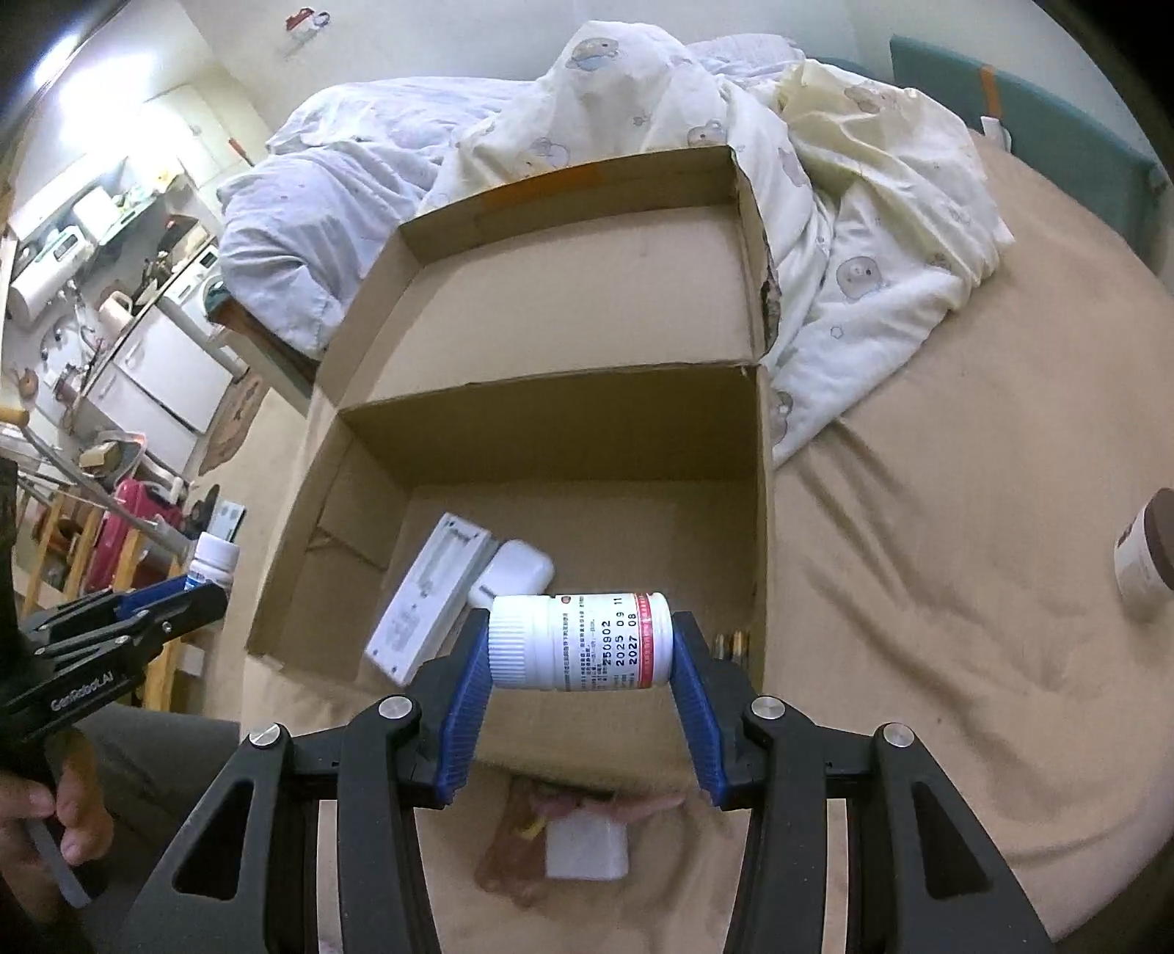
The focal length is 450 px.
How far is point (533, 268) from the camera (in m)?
0.28
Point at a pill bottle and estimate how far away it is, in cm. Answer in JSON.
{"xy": [588, 641], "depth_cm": 10.8}
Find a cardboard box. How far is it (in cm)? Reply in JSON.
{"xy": [540, 365], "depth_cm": 22.9}
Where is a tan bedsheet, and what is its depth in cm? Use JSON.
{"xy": [952, 521], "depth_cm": 20.3}
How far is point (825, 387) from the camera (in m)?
0.26
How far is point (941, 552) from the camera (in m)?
0.20
